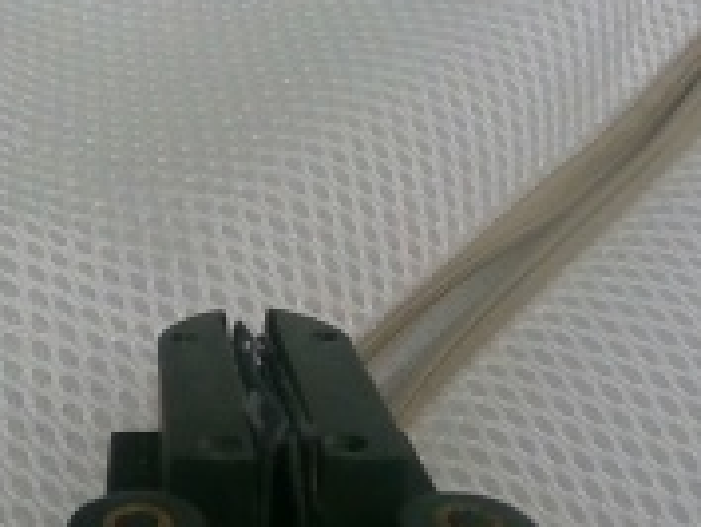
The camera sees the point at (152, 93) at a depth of 0.157 metres.
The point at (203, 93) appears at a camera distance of 0.159 metres.
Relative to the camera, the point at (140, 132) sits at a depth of 0.151 metres.
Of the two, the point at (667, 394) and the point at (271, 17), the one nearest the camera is the point at (667, 394).
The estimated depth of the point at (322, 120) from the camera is 0.158 metres.
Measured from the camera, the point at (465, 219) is 0.156 metres away.
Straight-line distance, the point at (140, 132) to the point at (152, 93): 0.010 metres.
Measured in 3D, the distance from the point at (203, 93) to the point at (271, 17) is 0.025 metres.
